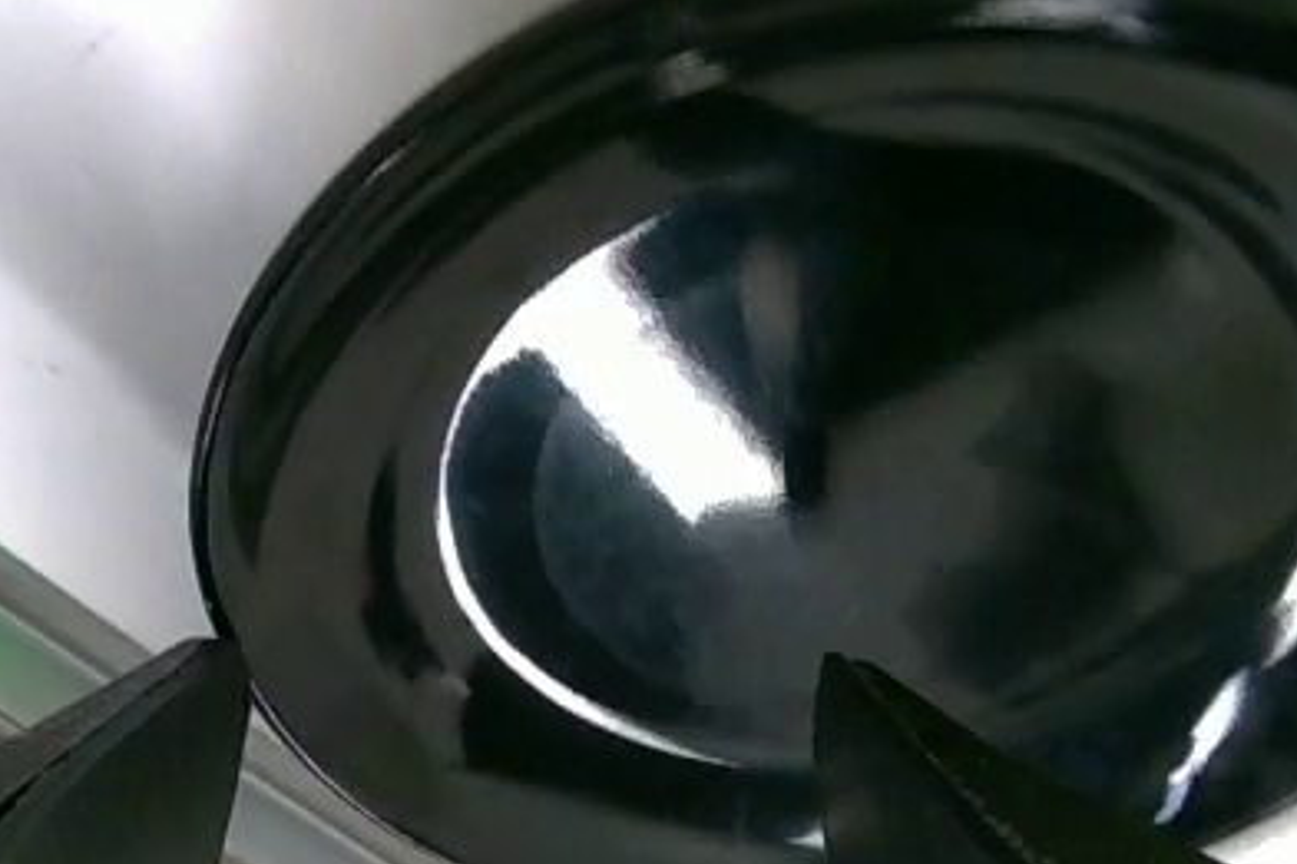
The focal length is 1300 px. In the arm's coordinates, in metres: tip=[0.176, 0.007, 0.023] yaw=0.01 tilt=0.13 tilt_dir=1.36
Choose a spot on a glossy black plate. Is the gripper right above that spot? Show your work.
Glossy black plate: pixel (1060, 306)
Spot straight below the gripper: (520, 613)
Offset right in the picture: about 0.054 m
Offset up in the picture: about 0.042 m
Picture right, in the arm's axes = (cos(yaw), sin(yaw)) = (cos(0.01), sin(0.01)) = (1.000, 0.010)
Picture up, in the arm's axes = (-sin(yaw), cos(yaw)) = (-0.010, 1.000)
Move = offset right * picture right + offset up * picture up = 0.054 * (1.000, 0.010) + 0.042 * (-0.010, 1.000) = (0.054, 0.043) m
Goal = tip + move = (0.176, 0.007) + (0.054, 0.043) = (0.230, 0.050) m
Length of the move = sqrt(0.054^2 + 0.043^2) = 0.069 m
Lined up (within 0.02 m)? 0.069 >= 0.02, so no
